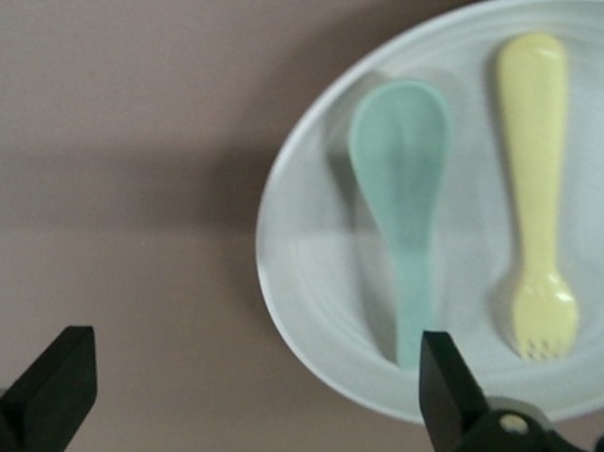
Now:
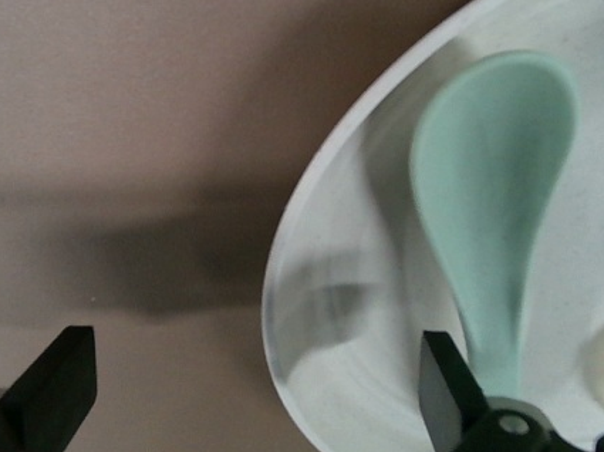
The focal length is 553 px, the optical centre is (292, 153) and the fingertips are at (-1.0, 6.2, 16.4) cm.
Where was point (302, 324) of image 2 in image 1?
[283, 256]
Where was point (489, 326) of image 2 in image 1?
[412, 270]
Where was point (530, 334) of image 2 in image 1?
[445, 281]
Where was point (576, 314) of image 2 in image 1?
[478, 267]
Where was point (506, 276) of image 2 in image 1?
[420, 231]
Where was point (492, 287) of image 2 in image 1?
[411, 239]
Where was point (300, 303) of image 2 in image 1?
[282, 242]
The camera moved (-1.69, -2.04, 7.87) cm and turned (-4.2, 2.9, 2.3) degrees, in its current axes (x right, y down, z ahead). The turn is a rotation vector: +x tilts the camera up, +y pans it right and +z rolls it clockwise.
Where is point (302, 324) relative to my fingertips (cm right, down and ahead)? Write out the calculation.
Same point in image 1: (283, 256)
Lens distortion: small
Without the rotation = (283, 256) rotated by (4.2, -2.9, -2.3) degrees = (259, 216)
Parallax in y = 216 - 324 = -108 px
Pixels from centre = 216 - 153 = 63 px
Depth = (focal length * move down - pixels from centre * move ahead) / parallax = (553 * (-2.04) - 63 * 7.87) / (-108) = (-1128.12 - 495.81) / (-108) = -1623.93 / (-108) = 15.0 cm
Right of the camera = (x - centre x) * depth / focal length = (302 - 292) * 15.0 / 553 = 0.3 cm
Down from the camera = (y - centre y) * depth / focal length = (324 - 153) * 15.0 / 553 = 4.6 cm
From the fingertips = (right, down, depth) - fingertips = (0.3, 4.6, 15.0) - (-1.0, 6.2, 16.4) = (1.3, -1.6, -1.4) cm
Is that point where the fingertips would close? maybe
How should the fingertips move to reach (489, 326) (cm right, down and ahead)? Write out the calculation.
Same point in image 1: (412, 270)
Lens distortion: small
Without the rotation = (412, 270) rotated by (4.2, -2.9, -2.3) degrees = (385, 223)
Parallax in x = 385 - 489 = -104 px
Pixels from centre = 385 - 292 = 93 px
Depth = (focal length * move right - pixels from centre * move ahead) / parallax = (553 * (-1.69) - 93 * 7.87) / (-104) = (-934.57 - 731.91) / (-104) = -1666.48 / (-104) = 16.0 cm
Right of the camera = (x - centre x) * depth / focal length = (489 - 292) * 16.0 / 553 = 5.7 cm
Down from the camera = (y - centre y) * depth / focal length = (326 - 153) * 16.0 / 553 = 5.0 cm
From the fingertips = (right, down, depth) - fingertips = (5.7, 5.0, 16.0) - (-1.0, 6.2, 16.4) = (6.7, -1.2, -0.4) cm
Is that point where the fingertips would close? no
